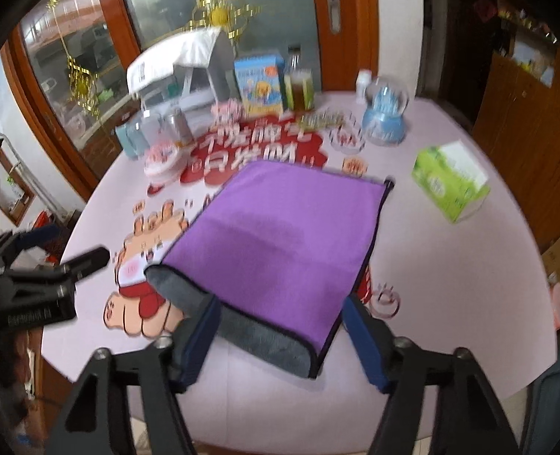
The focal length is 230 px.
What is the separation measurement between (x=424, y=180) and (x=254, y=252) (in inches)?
13.01

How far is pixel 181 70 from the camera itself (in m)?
0.478

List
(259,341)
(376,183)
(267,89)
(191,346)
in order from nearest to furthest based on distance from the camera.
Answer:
(191,346)
(259,341)
(376,183)
(267,89)

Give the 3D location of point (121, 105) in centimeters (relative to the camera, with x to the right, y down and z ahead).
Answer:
(-123.4, -96.5, 125.2)

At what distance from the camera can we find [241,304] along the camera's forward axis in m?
0.287

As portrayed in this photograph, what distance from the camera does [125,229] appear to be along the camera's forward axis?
1.359 ft

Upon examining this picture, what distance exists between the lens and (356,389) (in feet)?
0.676

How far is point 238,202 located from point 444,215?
1.229 ft

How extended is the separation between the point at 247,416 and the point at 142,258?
1.038 ft

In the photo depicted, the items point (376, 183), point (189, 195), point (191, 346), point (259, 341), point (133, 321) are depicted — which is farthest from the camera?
point (189, 195)

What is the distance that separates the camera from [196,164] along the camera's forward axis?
50.0cm

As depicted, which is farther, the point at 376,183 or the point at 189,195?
the point at 189,195

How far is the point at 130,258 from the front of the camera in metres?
0.364

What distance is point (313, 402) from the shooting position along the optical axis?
205 mm

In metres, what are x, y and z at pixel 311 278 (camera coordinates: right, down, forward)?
(0.042, 0.069, 0.297)

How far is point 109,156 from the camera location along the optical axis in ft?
3.907

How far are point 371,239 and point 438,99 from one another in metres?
3.480

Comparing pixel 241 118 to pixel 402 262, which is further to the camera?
pixel 241 118

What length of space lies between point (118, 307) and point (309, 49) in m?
0.874

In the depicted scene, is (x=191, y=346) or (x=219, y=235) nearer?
(x=191, y=346)

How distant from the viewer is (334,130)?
1.660ft

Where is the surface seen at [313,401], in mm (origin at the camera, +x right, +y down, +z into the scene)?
(39, 203, 205)

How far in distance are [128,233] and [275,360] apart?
388 millimetres
